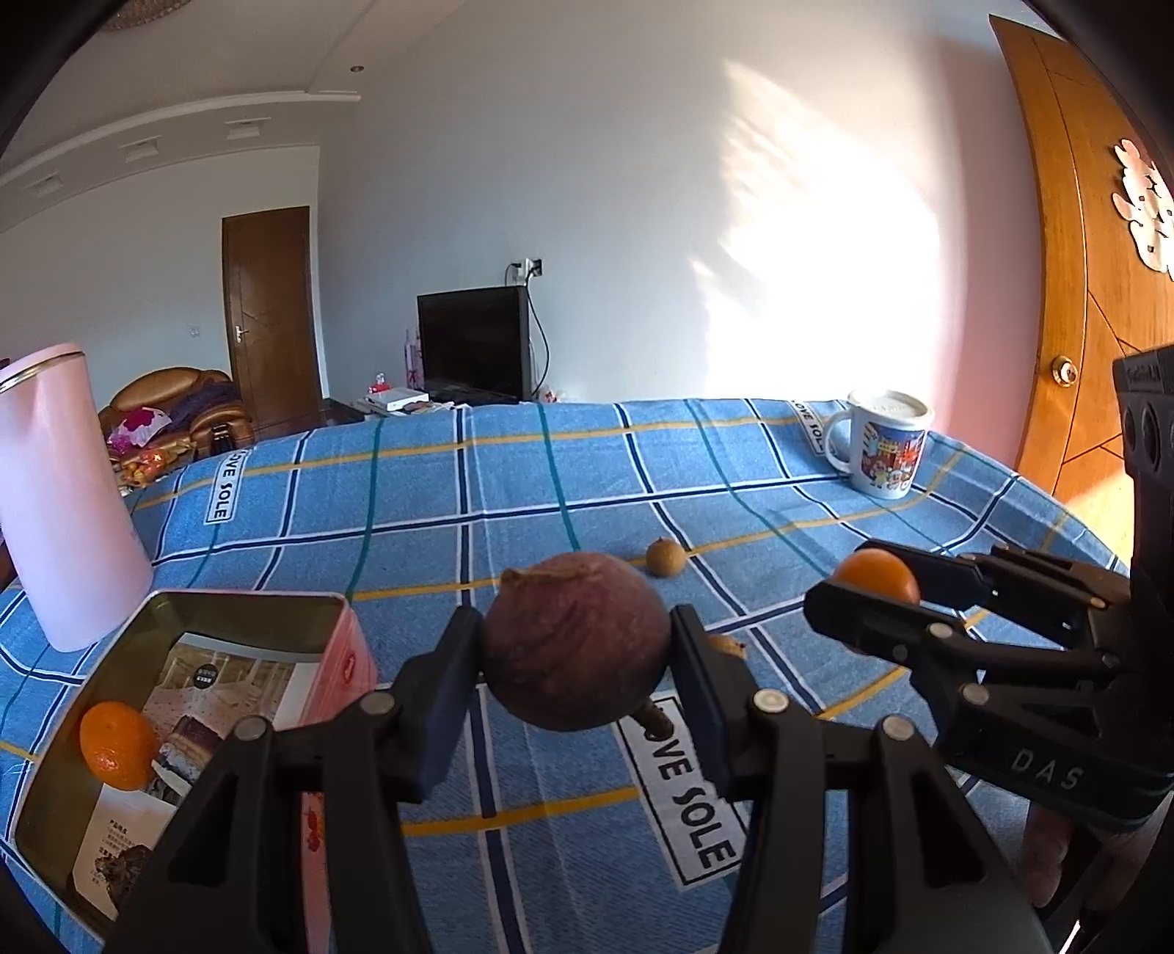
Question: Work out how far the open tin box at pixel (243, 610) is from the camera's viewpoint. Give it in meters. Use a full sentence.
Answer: The depth of the open tin box at pixel (243, 610) is 0.19 m.

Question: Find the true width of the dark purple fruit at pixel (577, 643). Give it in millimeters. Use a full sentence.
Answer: The dark purple fruit at pixel (577, 643) is roughly 44 mm across.

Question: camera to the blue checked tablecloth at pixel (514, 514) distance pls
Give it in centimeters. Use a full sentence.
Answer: From the lens, the blue checked tablecloth at pixel (514, 514) is about 35 cm away.

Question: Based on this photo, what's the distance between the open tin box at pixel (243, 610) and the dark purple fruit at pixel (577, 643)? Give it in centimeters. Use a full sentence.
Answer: The estimated distance from the dark purple fruit at pixel (577, 643) to the open tin box at pixel (243, 610) is 21 cm.

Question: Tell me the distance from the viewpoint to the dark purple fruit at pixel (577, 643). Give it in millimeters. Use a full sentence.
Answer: The dark purple fruit at pixel (577, 643) is at a depth of 92 mm.

